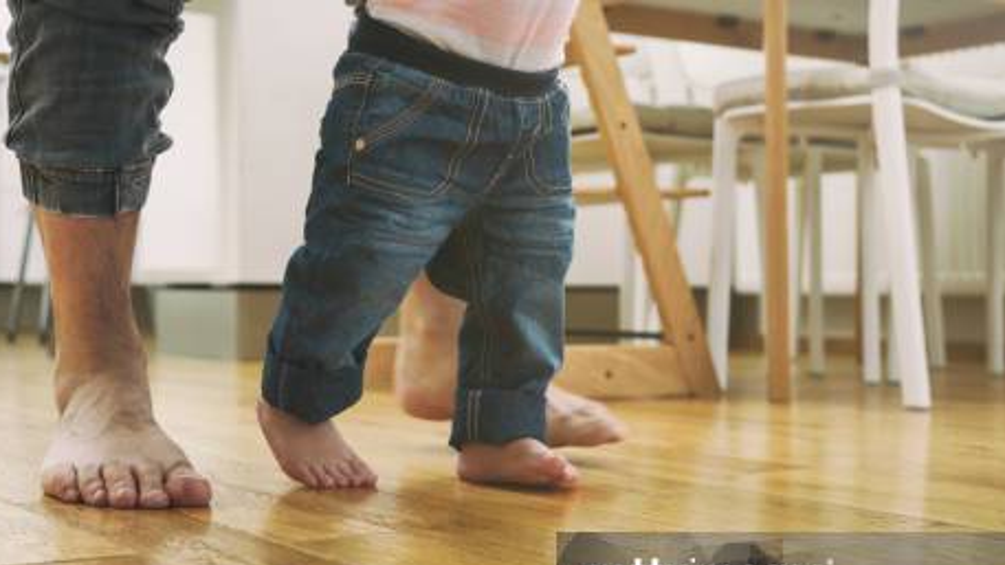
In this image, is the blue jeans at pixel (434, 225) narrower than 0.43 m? yes
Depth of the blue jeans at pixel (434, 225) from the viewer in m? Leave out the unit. 2.04
